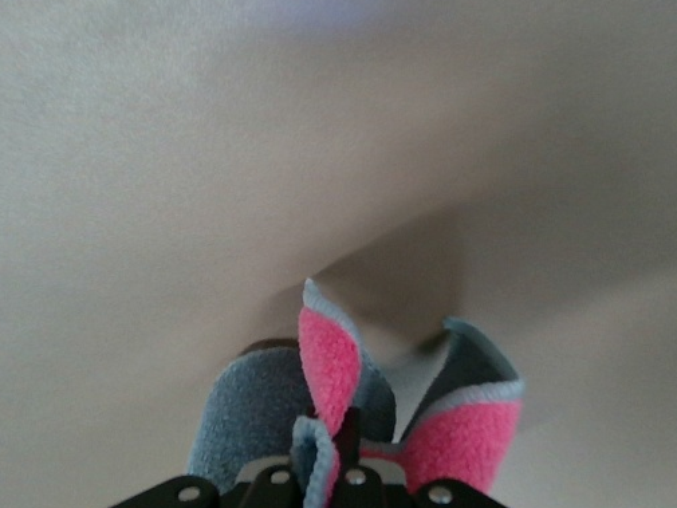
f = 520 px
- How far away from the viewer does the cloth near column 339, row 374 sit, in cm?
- 14.6 centimeters
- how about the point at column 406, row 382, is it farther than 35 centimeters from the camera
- Nope
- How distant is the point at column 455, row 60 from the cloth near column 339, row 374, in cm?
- 10.9 centimeters
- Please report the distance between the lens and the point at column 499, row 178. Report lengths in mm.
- 188 millimeters
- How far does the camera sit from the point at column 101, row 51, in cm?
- 16.9 centimeters
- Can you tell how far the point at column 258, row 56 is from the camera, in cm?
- 17.0 centimeters
